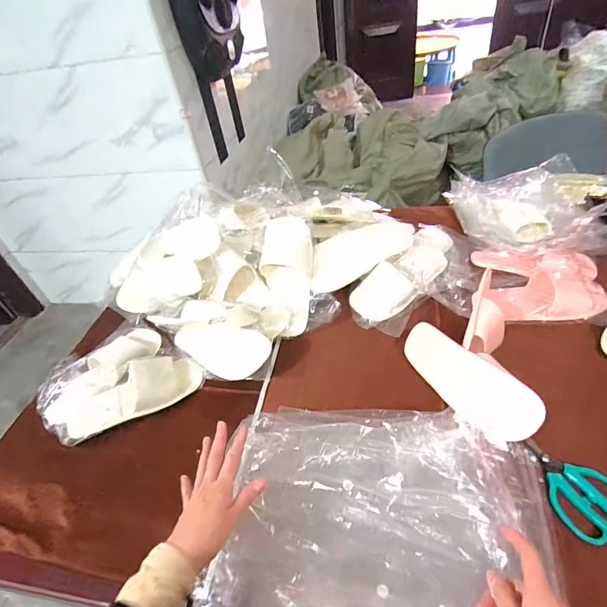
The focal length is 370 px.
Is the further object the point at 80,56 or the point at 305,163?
the point at 305,163

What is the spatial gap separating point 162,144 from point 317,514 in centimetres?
142.8

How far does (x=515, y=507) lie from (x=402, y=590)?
6.88 inches

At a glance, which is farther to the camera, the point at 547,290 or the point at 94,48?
the point at 94,48

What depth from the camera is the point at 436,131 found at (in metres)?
2.01

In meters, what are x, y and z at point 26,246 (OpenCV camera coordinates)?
(-1.479, -0.303, 1.973)

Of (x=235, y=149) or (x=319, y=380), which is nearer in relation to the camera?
(x=319, y=380)

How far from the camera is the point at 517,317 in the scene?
71.1 centimetres

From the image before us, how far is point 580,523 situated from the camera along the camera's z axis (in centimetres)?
45.5

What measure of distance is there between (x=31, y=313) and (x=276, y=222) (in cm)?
210.6

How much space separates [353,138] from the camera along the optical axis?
2.35 metres

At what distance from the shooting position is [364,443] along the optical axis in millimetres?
547

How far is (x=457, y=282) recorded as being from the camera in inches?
30.54

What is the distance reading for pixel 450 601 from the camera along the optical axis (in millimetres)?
405

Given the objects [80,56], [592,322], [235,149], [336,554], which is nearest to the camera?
[336,554]

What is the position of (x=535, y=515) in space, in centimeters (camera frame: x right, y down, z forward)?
(29.2, 26.7, 46.6)

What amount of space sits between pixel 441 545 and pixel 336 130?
6.549 feet

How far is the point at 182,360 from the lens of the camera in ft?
2.36

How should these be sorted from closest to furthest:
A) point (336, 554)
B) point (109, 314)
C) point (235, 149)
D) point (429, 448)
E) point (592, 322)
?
1. point (336, 554)
2. point (429, 448)
3. point (592, 322)
4. point (109, 314)
5. point (235, 149)

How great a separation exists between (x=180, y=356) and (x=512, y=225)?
0.84m

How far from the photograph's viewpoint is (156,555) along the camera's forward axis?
37.0cm

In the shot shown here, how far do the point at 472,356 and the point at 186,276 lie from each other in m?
0.60

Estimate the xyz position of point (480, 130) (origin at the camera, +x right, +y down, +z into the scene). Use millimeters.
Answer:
(959, -937, 2002)
